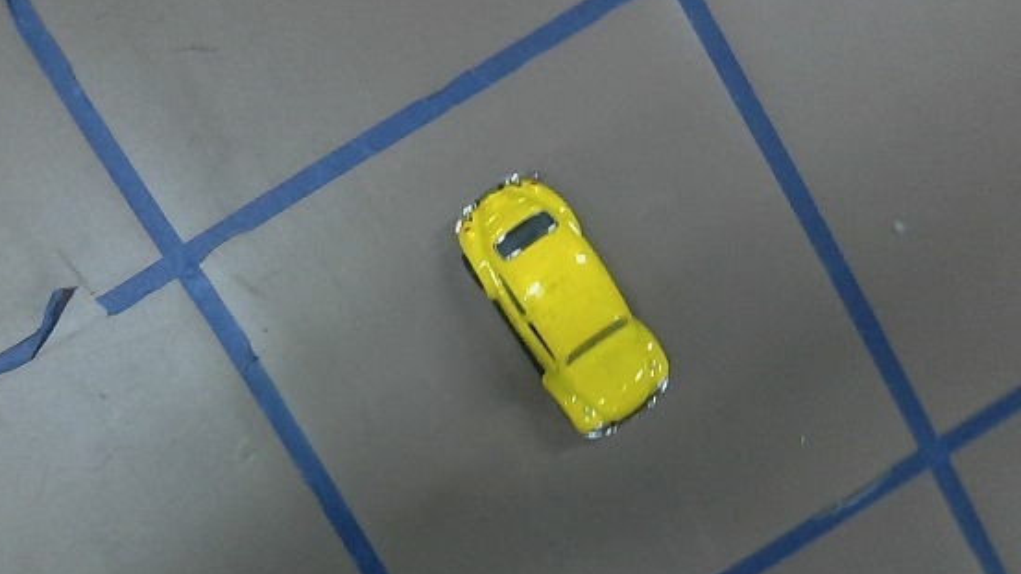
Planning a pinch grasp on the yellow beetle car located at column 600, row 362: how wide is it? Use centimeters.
4.3 centimeters
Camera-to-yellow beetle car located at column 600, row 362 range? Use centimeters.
33.3 centimeters
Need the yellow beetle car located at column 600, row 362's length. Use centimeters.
10.5 centimeters
